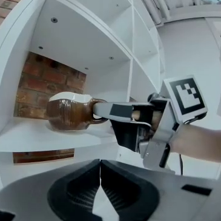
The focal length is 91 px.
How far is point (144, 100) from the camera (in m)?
0.791
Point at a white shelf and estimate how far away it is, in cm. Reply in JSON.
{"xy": [30, 137], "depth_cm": 12.1}
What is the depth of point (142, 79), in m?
0.387
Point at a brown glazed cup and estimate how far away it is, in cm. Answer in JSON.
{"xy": [67, 111], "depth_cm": 15.2}
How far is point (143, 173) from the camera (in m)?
0.066
